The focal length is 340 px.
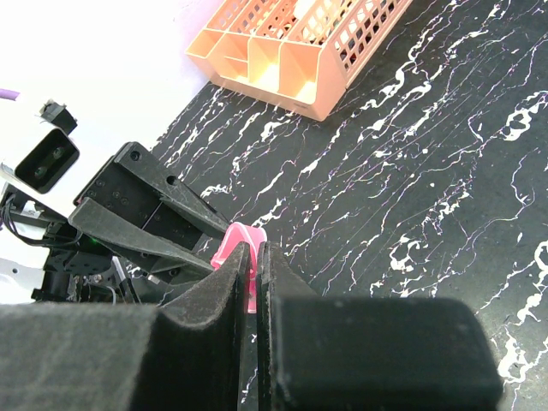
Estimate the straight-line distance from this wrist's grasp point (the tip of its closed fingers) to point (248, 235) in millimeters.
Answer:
14

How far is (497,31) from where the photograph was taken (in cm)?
43.6

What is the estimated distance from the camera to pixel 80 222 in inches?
8.65

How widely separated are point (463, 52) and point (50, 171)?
499 millimetres

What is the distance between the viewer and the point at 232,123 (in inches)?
24.82

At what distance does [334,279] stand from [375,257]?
0.180 ft

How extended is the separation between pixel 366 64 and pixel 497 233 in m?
0.33

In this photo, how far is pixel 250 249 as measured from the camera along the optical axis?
5.82 inches

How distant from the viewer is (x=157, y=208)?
0.27 meters

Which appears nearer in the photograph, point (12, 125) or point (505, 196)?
point (12, 125)

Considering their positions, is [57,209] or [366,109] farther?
[366,109]

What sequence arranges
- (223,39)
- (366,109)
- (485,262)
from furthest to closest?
(223,39), (366,109), (485,262)

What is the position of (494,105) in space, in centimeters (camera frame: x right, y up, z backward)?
(26.1, 12.2, -39.5)

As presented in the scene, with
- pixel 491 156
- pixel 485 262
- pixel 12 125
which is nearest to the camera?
pixel 12 125

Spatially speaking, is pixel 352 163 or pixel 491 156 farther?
pixel 352 163

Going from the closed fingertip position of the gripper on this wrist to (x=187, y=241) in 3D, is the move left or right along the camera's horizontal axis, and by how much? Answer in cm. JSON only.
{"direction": "left", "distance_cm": 6.7}

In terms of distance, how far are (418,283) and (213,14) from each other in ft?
2.12

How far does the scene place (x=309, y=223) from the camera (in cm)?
45.3

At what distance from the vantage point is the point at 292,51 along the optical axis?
20.20 inches

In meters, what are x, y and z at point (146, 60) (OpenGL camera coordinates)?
(-0.255, 0.296, -0.668)

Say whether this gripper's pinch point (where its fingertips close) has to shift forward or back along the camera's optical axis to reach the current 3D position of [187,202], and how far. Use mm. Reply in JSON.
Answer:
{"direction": "forward", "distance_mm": 104}

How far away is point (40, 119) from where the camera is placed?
0.719 ft

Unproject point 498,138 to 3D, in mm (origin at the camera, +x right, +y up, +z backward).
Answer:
(253, 79, -376)

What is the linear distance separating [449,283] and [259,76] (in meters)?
0.46

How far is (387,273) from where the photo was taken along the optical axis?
0.37 meters

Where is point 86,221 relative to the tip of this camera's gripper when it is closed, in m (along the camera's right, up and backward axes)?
(-0.116, 0.008, -0.072)

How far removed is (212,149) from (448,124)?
0.39 meters
